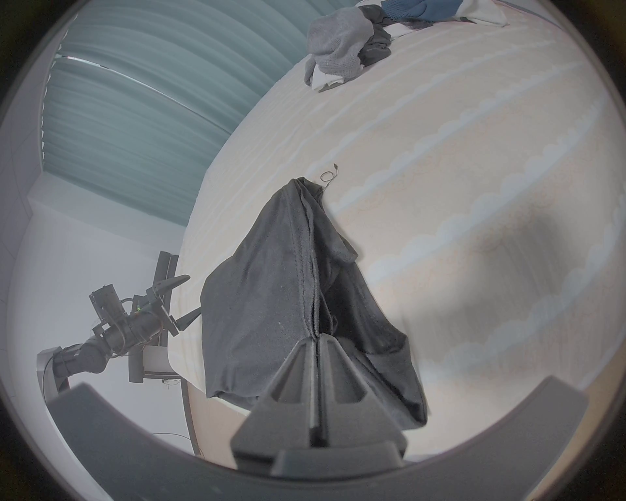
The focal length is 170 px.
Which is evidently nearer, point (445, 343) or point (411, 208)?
point (445, 343)

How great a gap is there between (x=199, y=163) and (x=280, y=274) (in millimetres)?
1950

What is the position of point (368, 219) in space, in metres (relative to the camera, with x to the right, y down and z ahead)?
(0.048, -0.028, 0.139)

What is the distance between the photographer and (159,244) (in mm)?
1797

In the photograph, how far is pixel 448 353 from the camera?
7.5cm

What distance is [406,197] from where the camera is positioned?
12.0cm

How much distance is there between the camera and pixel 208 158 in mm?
1402

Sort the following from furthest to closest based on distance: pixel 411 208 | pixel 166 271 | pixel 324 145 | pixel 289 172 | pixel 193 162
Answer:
pixel 166 271 > pixel 193 162 > pixel 289 172 > pixel 324 145 > pixel 411 208

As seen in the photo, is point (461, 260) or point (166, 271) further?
point (166, 271)

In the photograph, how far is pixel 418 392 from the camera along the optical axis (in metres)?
0.075

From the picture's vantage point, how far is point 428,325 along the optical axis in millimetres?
89

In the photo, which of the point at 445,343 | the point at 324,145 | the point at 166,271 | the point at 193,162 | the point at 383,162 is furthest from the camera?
the point at 166,271

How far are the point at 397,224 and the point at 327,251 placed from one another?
0.194ft

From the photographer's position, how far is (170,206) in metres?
1.791

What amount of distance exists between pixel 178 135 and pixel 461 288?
6.593 ft

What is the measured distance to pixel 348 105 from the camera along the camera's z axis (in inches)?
7.98

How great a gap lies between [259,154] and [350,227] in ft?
1.170

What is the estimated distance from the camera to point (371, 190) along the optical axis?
14.4 centimetres

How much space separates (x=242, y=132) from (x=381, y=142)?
87.2 centimetres

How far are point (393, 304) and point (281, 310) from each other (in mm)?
99

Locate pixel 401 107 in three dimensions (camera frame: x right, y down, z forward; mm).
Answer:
(100, -163, 141)

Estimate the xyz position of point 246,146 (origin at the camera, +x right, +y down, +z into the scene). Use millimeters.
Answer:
(-227, -360, 503)

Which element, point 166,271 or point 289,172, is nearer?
point 289,172
